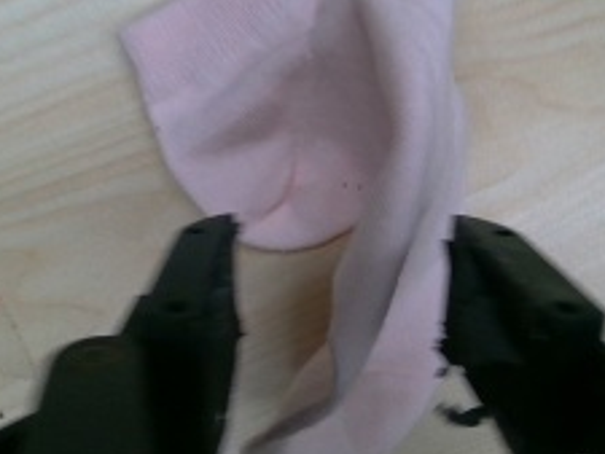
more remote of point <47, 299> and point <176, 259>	Point <47, 299>
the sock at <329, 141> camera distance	149 mm
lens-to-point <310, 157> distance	150 mm
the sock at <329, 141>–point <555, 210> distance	63 mm
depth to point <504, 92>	150 mm
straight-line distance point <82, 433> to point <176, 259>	36 mm
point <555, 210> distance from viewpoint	155 mm
